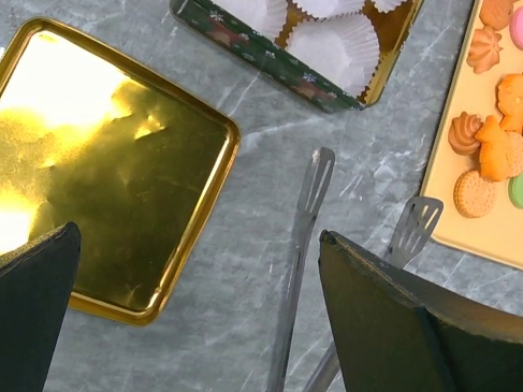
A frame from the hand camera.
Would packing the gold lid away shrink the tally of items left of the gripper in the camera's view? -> yes
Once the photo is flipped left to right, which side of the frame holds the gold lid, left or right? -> right
